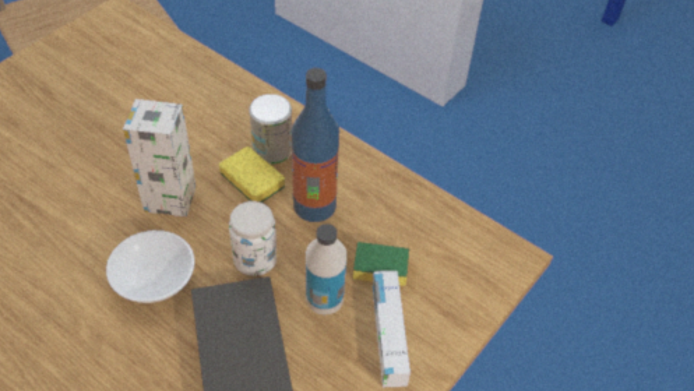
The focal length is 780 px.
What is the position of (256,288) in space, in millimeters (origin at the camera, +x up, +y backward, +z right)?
(-145, -1218, -142)

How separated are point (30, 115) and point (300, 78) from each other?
56.70 inches

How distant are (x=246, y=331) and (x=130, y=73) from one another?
2.186ft

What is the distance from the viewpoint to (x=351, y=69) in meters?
2.876

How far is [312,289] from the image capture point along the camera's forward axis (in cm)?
118.7

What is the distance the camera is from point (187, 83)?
1.559 metres

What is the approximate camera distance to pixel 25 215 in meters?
1.331

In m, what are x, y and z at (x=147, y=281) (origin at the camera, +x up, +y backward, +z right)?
(-0.138, -1.251, -0.320)

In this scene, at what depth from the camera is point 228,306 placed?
3.920 ft

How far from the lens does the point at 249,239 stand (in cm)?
119.6

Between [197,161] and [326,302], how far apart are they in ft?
1.312

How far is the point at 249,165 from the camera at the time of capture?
1.389m

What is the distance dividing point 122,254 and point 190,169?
18.4cm

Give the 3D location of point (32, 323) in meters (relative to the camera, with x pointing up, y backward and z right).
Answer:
(-0.196, -1.198, -0.483)

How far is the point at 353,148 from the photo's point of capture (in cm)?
146.2

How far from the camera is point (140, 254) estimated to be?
1276 millimetres

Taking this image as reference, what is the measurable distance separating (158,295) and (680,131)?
2.131m
